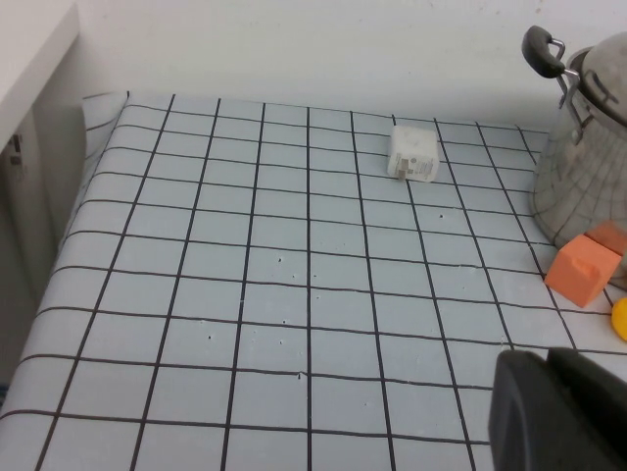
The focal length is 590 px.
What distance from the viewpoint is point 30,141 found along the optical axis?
61.4 centimetres

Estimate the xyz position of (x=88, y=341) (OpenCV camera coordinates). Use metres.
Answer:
(-0.138, 0.062, 0.373)

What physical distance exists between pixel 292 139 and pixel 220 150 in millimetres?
77

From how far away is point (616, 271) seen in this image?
18.81 inches

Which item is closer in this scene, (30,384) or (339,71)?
(30,384)

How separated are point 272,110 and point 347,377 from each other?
0.354 meters

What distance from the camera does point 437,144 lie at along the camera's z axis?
575 millimetres

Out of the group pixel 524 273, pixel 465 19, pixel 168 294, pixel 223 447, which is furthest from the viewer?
pixel 465 19

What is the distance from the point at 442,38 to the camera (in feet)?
2.030

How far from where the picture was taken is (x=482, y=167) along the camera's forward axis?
23.92 inches

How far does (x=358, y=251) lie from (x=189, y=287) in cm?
13.9

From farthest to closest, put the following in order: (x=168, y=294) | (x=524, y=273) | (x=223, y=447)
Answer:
(x=524, y=273) > (x=168, y=294) > (x=223, y=447)

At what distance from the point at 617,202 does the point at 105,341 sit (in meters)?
0.382

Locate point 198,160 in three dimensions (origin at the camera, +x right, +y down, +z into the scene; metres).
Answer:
(-0.103, -0.077, 0.547)

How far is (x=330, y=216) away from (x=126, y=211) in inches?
6.60

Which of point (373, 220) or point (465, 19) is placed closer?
point (373, 220)

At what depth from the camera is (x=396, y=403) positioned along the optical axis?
1.215 ft

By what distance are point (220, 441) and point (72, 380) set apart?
0.314ft

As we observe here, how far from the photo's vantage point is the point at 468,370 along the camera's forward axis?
1.312 ft

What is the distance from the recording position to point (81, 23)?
1.941 ft

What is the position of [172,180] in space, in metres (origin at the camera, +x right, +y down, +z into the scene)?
(-0.119, -0.055, 0.517)

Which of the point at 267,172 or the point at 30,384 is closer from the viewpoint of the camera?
the point at 30,384

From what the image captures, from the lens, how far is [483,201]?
559 mm
